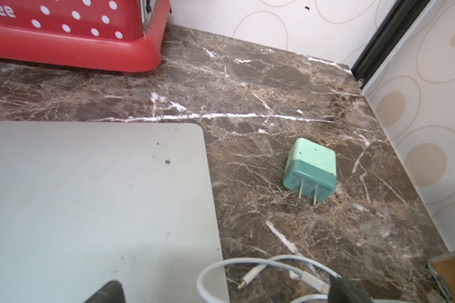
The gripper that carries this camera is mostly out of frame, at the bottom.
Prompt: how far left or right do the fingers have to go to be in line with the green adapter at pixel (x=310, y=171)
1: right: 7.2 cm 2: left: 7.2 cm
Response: 1

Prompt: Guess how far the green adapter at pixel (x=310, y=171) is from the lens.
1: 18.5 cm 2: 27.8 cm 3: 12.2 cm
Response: 1

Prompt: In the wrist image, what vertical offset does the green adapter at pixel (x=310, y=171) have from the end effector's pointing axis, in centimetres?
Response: up: 0.4 cm

